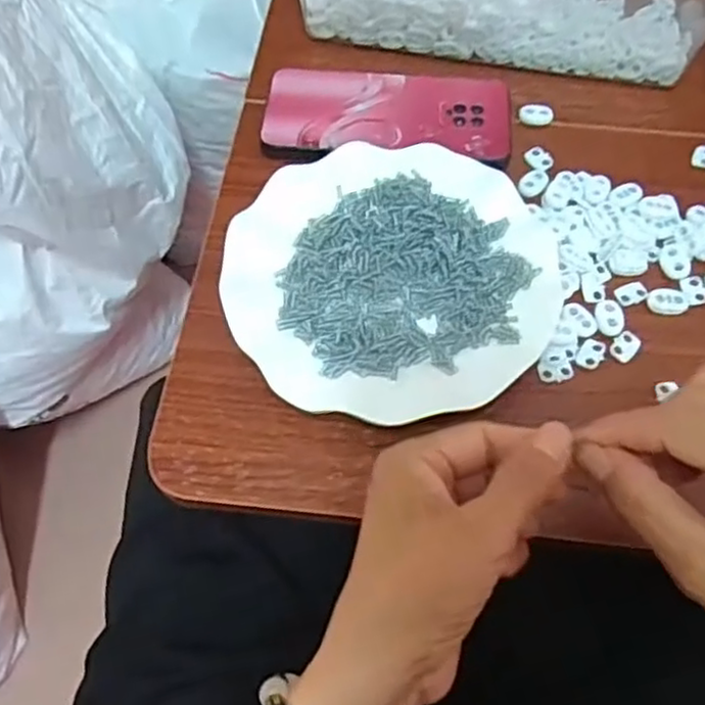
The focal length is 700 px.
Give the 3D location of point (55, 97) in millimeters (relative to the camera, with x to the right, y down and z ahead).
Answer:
(-267, -230, 635)

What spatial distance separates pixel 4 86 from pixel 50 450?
47.0cm

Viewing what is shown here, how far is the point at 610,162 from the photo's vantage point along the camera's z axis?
46.1 cm

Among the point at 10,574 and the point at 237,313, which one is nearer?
the point at 237,313

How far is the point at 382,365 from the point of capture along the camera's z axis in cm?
37.8

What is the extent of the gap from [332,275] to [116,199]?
1.251 ft

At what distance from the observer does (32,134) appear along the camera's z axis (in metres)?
0.601

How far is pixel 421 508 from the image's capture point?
26.6 centimetres

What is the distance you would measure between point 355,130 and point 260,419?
0.683 ft

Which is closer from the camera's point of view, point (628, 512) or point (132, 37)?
point (628, 512)

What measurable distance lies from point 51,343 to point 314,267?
43.8cm

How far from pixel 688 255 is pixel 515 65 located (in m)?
0.195

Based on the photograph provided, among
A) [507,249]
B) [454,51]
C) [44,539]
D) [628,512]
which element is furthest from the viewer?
[44,539]

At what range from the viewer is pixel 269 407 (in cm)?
37.9

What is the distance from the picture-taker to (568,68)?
1.635 ft

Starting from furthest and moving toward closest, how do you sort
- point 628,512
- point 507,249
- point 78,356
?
point 78,356 → point 507,249 → point 628,512

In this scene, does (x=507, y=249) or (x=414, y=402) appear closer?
(x=414, y=402)

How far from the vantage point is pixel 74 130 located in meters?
0.649

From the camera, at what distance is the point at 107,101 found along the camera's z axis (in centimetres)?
68.6

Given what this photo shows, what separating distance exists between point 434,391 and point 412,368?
0.021 metres

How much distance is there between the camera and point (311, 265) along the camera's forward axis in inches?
16.09

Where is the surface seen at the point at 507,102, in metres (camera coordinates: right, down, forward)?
(0.104, -0.168, 0.475)

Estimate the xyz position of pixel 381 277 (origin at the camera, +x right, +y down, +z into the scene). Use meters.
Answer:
(0.017, -0.043, 0.408)
